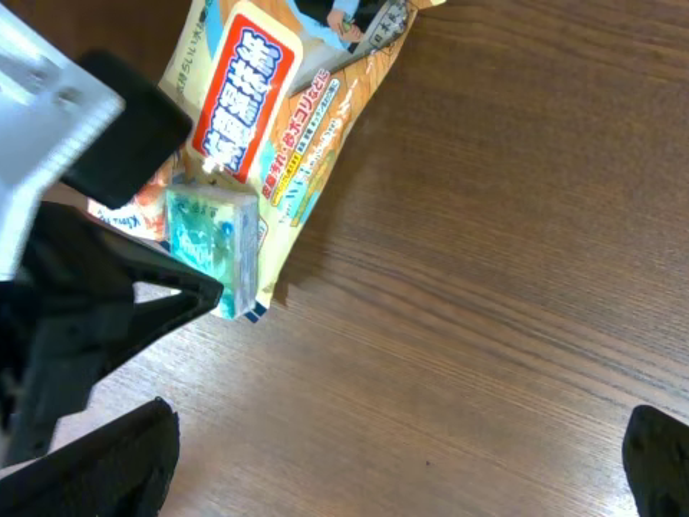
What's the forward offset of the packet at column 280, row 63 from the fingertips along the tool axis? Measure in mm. The packet at column 280, row 63 is 191 millimetres ahead.
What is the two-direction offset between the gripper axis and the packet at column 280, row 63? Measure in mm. The gripper should go 64 millimetres left and 62 millimetres up.
